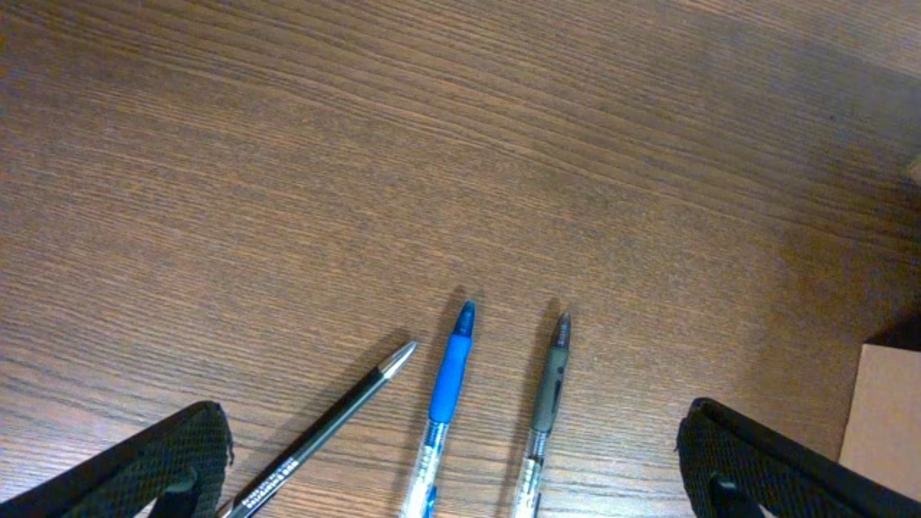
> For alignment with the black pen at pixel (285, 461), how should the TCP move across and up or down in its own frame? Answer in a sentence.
Aligning the claw with the black pen at pixel (285, 461) in the gripper's own frame takes 7.8 centimetres to the left and 10.0 centimetres down.
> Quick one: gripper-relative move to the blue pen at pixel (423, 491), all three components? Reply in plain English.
1.7 centimetres to the left, 12.0 centimetres down and 7.7 centimetres forward to reach the blue pen at pixel (423, 491).
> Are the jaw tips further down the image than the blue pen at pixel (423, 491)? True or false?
False.
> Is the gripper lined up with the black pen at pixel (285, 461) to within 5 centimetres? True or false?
False.
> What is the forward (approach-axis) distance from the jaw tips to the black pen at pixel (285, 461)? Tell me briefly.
Approx. 7.6 centimetres.
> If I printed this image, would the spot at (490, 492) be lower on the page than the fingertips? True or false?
True.
